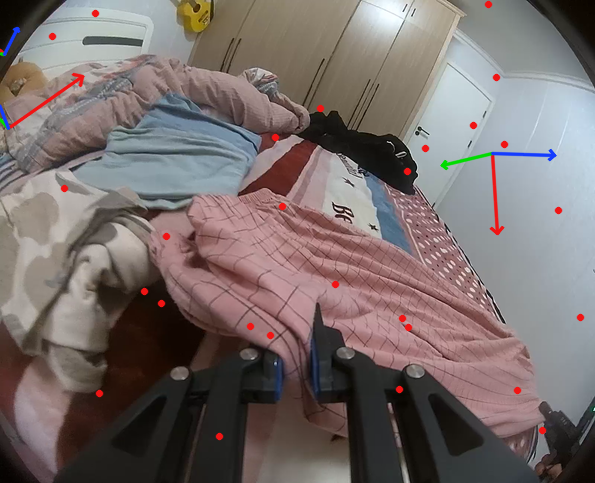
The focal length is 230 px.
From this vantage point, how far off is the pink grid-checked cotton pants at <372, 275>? 26.5 centimetres
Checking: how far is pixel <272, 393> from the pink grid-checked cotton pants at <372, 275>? 22.5 centimetres
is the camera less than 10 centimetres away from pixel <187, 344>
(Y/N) N
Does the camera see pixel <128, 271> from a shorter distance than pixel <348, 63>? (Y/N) Y
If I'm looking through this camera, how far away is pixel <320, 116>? 96.5 centimetres
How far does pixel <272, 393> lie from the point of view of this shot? 6.5 centimetres
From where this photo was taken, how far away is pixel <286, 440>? 12.2 centimetres
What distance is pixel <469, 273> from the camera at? 48.8 centimetres
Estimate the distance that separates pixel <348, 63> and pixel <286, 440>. 212.4 centimetres
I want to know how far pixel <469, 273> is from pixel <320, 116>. 93.1 centimetres
